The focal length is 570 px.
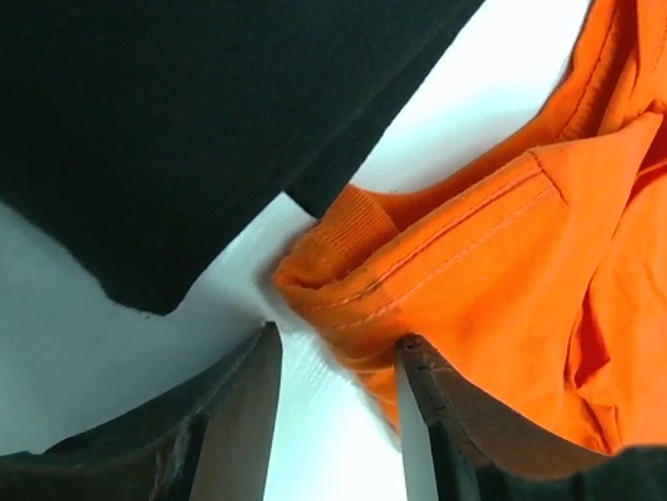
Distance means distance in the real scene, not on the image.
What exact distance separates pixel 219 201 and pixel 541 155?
0.416 feet

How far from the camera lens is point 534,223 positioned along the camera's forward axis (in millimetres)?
176

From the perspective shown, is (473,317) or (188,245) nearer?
(188,245)

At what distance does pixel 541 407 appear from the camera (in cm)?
21.8

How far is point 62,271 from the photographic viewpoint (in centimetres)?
11.4

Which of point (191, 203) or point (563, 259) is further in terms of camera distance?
point (563, 259)

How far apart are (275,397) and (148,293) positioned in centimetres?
7.5

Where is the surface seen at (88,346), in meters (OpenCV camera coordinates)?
(-0.052, 0.021, 0.121)

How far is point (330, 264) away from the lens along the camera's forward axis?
0.144 metres

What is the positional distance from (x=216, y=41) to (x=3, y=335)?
7.4 centimetres

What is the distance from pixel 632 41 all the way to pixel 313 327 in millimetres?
176

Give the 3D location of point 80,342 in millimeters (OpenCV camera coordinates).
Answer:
(-53, 19, 120)

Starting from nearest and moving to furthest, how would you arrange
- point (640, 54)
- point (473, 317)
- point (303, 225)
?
point (303, 225) < point (473, 317) < point (640, 54)

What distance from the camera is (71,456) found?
0.233ft

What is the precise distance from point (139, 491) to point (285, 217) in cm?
9.0

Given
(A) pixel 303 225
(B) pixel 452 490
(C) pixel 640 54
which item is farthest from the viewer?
(C) pixel 640 54

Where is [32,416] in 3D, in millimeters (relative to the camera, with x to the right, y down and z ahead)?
(-62, 34, 116)

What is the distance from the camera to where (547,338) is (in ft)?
0.692

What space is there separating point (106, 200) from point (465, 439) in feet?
0.193

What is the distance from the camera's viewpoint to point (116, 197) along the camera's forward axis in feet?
0.251

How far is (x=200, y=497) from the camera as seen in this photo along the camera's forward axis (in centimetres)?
8.9

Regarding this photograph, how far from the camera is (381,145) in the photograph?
0.162 metres

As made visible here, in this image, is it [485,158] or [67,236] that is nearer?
[67,236]
